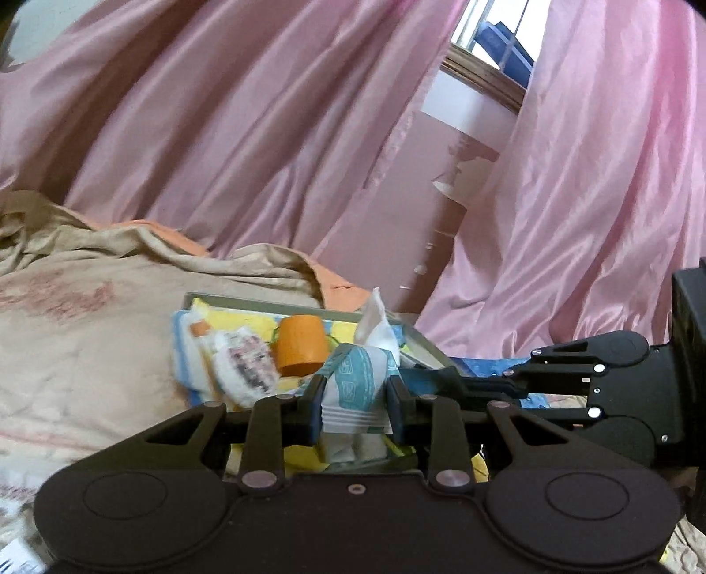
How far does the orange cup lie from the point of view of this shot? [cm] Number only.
26

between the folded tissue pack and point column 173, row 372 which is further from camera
point column 173, row 372

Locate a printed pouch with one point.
column 245, row 362

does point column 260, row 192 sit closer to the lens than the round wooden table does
Not in the image.

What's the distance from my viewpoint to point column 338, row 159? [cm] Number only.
50

